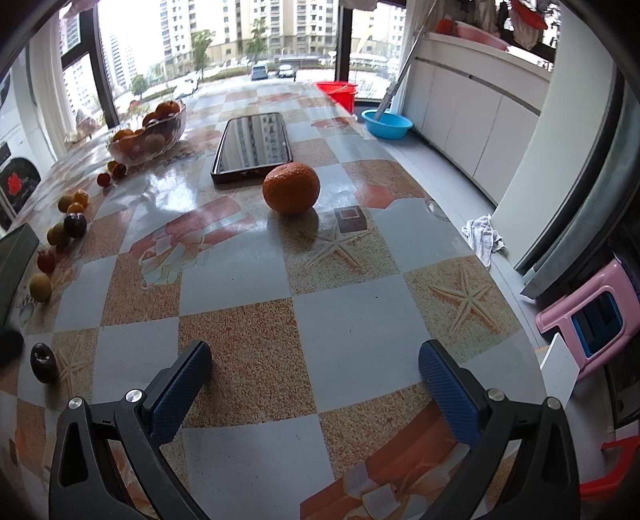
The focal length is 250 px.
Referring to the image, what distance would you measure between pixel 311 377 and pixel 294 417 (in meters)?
0.020

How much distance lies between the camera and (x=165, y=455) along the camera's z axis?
74 millimetres

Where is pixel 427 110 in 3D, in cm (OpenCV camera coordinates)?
(73.8, -105.5, 120.8)

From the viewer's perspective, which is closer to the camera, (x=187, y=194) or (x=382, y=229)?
(x=382, y=229)

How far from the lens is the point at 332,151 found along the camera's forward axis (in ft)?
0.714

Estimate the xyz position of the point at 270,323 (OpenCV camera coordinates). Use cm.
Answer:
(-2.1, 2.5, 11.8)

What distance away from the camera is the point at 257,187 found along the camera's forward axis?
185 mm

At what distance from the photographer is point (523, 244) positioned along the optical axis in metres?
0.734

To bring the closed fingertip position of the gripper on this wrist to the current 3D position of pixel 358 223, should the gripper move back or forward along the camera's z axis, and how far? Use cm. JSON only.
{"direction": "forward", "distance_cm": 2.9}

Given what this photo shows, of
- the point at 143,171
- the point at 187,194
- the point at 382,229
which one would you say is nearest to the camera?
the point at 382,229

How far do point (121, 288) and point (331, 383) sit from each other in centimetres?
14.4

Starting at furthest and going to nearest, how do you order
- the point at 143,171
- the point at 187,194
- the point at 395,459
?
1. the point at 143,171
2. the point at 187,194
3. the point at 395,459

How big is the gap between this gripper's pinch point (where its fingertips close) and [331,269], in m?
0.041

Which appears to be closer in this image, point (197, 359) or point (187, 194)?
point (197, 359)

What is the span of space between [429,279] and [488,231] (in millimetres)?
1056

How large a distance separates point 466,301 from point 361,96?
82.00 inches

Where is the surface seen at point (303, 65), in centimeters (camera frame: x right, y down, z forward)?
(-11.3, -226.5, 196.8)

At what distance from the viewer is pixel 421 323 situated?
0.115 meters

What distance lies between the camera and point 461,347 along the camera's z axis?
10.4 centimetres

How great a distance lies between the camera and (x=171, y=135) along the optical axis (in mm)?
227

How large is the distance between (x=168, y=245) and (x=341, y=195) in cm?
13.0

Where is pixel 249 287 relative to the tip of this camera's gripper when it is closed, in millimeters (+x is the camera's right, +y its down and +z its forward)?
(-36, -29, 1)

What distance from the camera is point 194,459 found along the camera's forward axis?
0.076 meters

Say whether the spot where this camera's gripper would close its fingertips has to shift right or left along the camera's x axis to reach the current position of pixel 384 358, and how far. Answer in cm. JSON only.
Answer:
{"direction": "right", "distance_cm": 3.2}

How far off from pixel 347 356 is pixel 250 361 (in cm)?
4.5

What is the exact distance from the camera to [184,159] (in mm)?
224

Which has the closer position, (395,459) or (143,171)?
(395,459)
